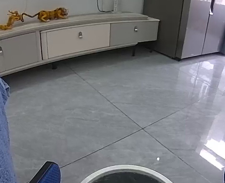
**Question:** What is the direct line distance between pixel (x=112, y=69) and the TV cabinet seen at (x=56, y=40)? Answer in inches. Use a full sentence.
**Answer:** The real-world distance between pixel (x=112, y=69) and the TV cabinet seen at (x=56, y=40) is approximately 20.2 inches.

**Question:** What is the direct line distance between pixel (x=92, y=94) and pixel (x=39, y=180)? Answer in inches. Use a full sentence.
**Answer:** The real-world distance between pixel (x=92, y=94) and pixel (x=39, y=180) is approximately 45.7 inches.

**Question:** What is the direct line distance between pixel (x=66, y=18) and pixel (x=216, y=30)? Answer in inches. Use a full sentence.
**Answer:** The real-world distance between pixel (x=66, y=18) and pixel (x=216, y=30) is approximately 65.1 inches.

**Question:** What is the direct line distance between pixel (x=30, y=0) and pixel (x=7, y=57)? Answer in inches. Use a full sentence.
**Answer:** The real-world distance between pixel (x=30, y=0) and pixel (x=7, y=57) is approximately 20.5 inches.

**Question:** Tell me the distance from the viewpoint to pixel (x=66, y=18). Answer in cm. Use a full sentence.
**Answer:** Measured from the camera, pixel (x=66, y=18) is 149.8 centimeters away.

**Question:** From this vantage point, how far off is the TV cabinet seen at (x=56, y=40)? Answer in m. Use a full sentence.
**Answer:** The distance from the camera to the TV cabinet seen at (x=56, y=40) is 1.401 meters.

